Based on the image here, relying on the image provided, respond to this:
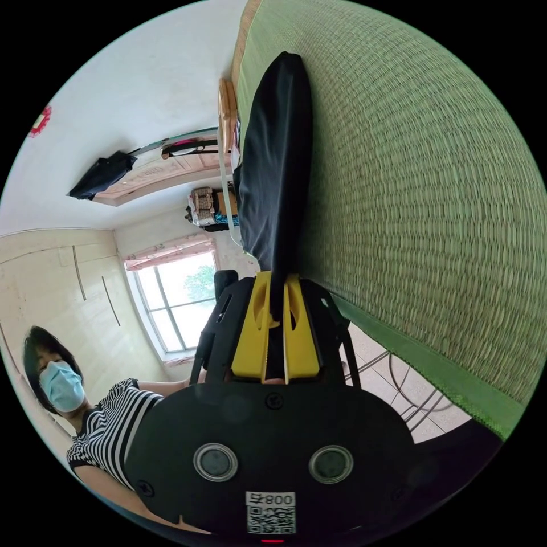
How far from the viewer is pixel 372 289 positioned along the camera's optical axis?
0.107 metres

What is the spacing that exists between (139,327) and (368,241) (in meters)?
4.999

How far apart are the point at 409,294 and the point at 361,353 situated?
118.2 centimetres

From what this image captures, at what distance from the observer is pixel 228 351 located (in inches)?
2.57

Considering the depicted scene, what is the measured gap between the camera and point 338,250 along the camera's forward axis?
14.3cm

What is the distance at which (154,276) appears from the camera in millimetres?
3208

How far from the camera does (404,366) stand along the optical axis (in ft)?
2.029

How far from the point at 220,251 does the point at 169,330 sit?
270.9cm

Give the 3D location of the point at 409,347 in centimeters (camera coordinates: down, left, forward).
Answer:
(4.4, -8.5, 7.6)

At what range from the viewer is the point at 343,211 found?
12.4 cm

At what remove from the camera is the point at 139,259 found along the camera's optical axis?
109.98 inches

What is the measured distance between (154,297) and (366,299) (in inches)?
180.29

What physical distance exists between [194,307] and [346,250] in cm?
422.1

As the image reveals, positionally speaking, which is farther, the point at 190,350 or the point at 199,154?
the point at 190,350

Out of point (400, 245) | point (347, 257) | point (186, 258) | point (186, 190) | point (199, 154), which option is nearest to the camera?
point (400, 245)

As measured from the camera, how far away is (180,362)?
3.686 metres

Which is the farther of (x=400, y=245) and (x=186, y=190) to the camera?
(x=186, y=190)

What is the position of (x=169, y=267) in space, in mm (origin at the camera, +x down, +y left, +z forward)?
(-262, 2479, 3217)

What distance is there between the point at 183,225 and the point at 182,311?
84.41 inches

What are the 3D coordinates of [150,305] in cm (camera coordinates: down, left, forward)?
(70.3, 334.0, 341.9)

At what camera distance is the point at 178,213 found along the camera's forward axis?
2.752 metres

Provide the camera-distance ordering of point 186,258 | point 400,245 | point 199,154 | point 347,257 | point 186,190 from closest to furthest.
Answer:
point 400,245 → point 347,257 → point 199,154 → point 186,190 → point 186,258

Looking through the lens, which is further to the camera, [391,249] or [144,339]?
[144,339]
